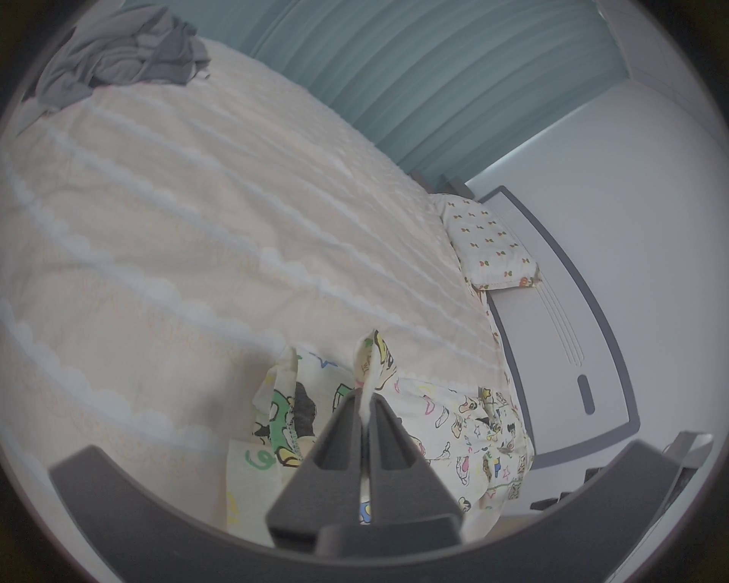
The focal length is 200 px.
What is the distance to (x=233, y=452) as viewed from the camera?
0.09m

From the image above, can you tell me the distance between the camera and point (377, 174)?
0.57 metres

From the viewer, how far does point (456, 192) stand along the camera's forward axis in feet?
3.93

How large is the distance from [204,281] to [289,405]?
106 millimetres

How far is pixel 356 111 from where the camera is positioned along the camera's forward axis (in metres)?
0.94

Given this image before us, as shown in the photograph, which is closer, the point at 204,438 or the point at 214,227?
the point at 204,438

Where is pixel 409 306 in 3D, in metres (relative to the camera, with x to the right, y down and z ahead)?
(0.073, 0.023, 0.305)

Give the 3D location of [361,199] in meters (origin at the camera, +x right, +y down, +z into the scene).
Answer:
(-0.003, -0.184, 0.373)

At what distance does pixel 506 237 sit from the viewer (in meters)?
0.83

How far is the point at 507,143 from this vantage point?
105.3 centimetres

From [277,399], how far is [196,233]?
144mm

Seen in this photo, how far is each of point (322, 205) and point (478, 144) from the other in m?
1.58

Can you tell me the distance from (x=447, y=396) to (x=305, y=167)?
0.41 m

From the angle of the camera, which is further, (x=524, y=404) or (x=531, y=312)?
(x=531, y=312)

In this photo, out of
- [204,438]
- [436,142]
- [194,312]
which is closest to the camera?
[204,438]

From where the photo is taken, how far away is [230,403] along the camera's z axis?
10.1 centimetres

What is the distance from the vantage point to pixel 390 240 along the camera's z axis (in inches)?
14.74

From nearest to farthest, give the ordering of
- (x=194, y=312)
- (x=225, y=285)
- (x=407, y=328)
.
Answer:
(x=194, y=312) < (x=225, y=285) < (x=407, y=328)

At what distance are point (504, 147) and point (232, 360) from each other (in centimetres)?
190.4

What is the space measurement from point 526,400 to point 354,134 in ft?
4.32

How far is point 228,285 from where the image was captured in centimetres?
13.3

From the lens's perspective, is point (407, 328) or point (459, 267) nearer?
point (407, 328)

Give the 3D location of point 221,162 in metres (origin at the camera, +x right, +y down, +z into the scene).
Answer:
(-0.164, -0.150, 0.172)
